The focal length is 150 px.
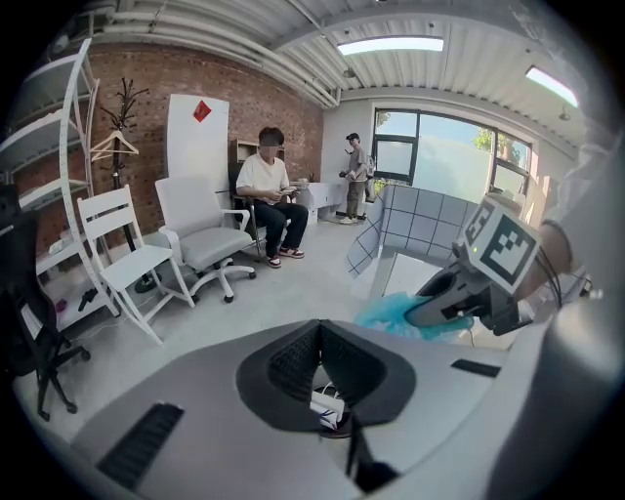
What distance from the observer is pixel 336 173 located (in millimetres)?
3160

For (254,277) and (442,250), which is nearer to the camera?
(442,250)

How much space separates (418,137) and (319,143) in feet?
6.923

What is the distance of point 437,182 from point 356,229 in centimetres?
199.8

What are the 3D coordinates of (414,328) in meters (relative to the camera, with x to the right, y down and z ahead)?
(0.143, 0.113, 0.175)

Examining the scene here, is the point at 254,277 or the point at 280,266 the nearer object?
the point at 254,277

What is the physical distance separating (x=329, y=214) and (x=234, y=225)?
218.9cm

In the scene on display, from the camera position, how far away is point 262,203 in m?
1.255

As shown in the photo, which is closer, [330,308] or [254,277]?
[330,308]

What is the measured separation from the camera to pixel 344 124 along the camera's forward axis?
2636mm

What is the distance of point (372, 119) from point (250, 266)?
351.5cm

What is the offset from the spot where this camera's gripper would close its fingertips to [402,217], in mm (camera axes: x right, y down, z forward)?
(240, -145, 269)

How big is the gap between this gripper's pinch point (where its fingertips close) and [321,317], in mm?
850

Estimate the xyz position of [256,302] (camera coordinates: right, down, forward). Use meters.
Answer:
(-0.401, 0.363, 0.953)

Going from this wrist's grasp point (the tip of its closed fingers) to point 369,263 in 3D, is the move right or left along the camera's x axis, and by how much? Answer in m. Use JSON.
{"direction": "right", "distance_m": 0.176}

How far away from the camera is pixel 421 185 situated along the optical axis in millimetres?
2522

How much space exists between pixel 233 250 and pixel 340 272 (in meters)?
0.902

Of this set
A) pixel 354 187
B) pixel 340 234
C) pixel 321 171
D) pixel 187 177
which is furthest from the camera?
pixel 321 171

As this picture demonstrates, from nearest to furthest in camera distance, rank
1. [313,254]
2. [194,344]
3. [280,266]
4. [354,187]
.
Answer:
[194,344] < [280,266] < [313,254] < [354,187]

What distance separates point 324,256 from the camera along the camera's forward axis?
1.609 metres

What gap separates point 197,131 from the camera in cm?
79.2

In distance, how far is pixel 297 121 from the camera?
88.22 inches

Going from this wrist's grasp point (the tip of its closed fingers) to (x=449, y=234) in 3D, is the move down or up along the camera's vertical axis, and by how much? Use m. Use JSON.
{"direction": "up", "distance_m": 0.093}

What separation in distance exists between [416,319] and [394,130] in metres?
3.753

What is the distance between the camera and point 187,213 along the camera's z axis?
0.869 m

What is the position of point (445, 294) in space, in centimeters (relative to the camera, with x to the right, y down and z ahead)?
(16.4, 5.6, 14.6)

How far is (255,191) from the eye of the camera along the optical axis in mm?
1125
